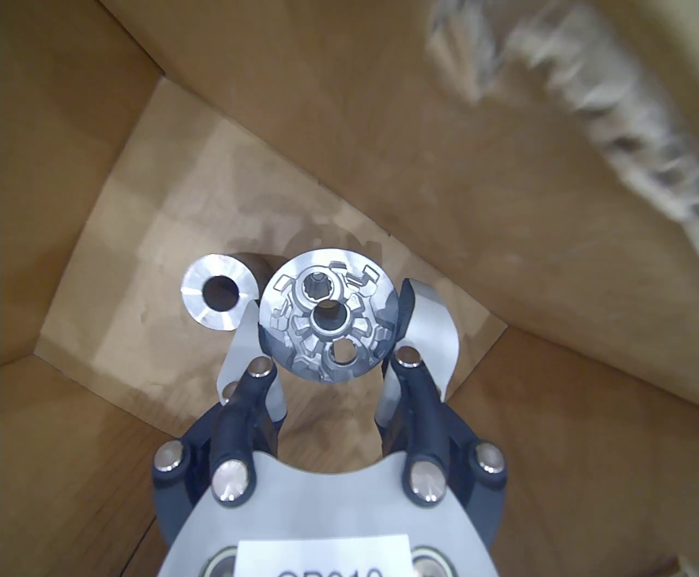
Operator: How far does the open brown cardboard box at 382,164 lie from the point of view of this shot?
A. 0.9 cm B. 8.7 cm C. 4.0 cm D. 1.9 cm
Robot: B
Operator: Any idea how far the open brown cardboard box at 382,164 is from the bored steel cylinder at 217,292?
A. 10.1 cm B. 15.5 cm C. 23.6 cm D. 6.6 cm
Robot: A
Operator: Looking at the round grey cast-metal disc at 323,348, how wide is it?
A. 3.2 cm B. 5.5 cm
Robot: B
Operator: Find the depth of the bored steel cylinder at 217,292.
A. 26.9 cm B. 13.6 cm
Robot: B
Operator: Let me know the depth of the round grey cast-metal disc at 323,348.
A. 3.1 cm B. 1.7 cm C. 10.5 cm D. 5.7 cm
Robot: C
